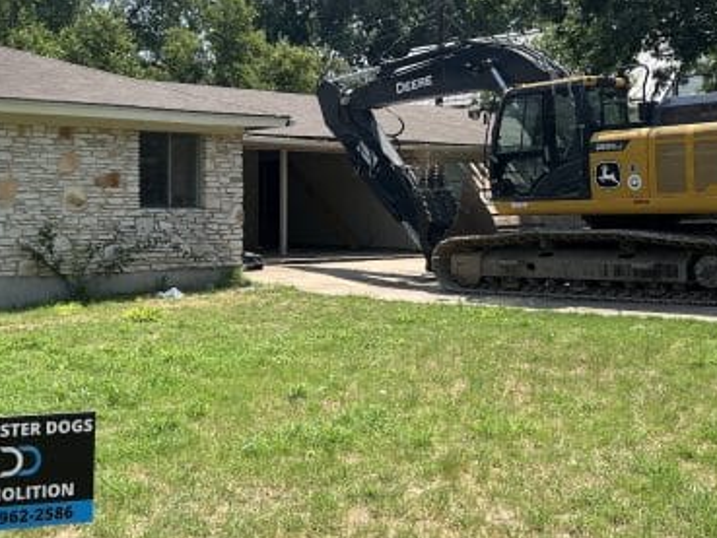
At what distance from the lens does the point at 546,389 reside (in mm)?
7771

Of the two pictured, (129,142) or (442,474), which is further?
(129,142)

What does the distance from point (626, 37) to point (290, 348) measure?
1353cm

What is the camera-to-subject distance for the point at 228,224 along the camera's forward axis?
629 inches

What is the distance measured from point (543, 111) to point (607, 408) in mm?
8074

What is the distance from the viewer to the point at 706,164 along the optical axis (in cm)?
1318

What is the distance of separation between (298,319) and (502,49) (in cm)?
613

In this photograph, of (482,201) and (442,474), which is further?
(482,201)

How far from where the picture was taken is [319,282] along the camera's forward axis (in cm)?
1683

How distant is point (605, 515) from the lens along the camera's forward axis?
498 cm

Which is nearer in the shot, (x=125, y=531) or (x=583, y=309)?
(x=125, y=531)

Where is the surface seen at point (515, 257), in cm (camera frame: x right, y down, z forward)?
(220, -18, 1513)

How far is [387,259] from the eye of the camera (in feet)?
72.5

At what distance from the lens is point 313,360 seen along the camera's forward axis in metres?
9.02

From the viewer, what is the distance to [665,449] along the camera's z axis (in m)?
6.17

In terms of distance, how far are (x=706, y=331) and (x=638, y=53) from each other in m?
12.3

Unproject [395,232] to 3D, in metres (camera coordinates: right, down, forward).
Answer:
(0.82, -0.86, 24.05)

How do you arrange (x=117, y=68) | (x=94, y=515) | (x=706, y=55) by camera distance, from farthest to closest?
(x=117, y=68) > (x=706, y=55) > (x=94, y=515)

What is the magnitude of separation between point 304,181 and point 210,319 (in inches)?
542

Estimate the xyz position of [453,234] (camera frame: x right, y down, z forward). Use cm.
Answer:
(146, -56, 1652)

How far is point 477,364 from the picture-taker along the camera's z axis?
28.8ft

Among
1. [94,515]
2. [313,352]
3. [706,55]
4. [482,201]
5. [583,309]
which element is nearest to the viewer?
[94,515]

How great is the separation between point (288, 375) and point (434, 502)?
10.7 ft
